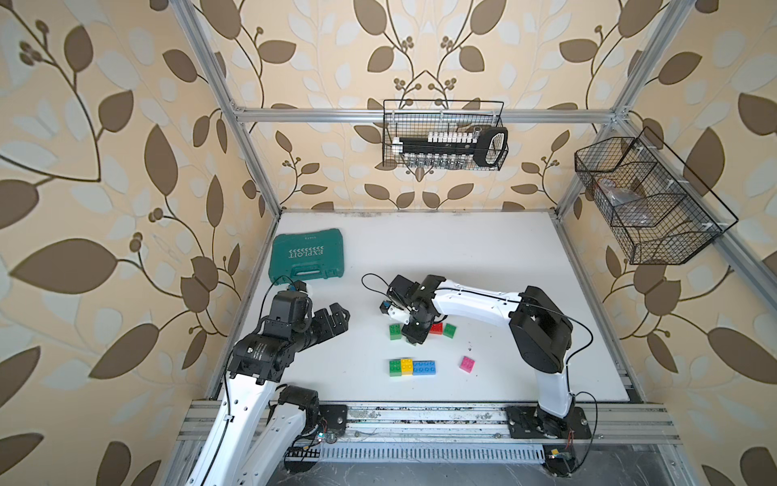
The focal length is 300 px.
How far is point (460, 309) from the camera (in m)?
0.592
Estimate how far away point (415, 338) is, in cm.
76.8
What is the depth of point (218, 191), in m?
0.907
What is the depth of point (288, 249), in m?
1.048
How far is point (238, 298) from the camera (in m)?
1.010
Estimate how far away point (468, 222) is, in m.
1.224
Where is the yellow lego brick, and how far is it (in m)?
(407, 364), 0.816 m
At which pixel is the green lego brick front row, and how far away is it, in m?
(395, 366), 0.814 m
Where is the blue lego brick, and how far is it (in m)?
(419, 367), 0.830 m
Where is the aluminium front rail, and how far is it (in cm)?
(366, 423), 77.1 cm
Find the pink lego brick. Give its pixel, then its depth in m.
(467, 364), 0.830 m
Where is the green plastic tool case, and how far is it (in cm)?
(319, 254), 103.2 cm
